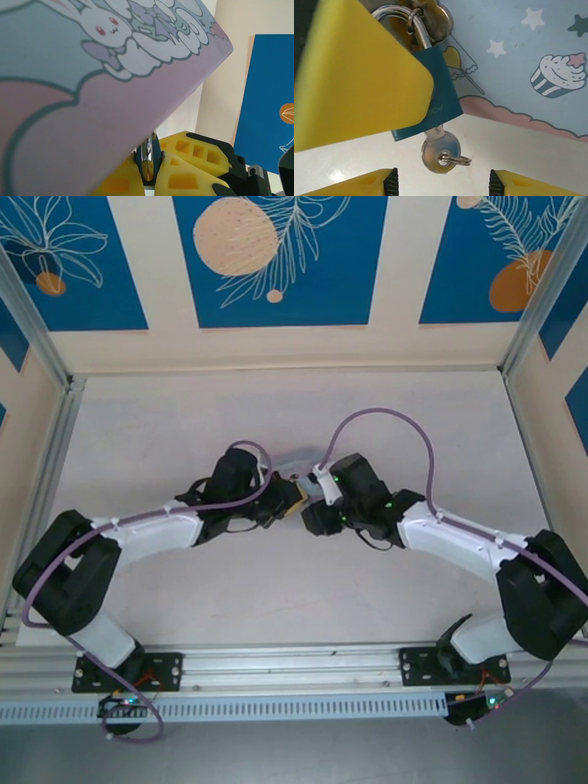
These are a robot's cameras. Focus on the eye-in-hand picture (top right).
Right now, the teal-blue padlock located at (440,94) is 38 millimeters from the gripper tips.
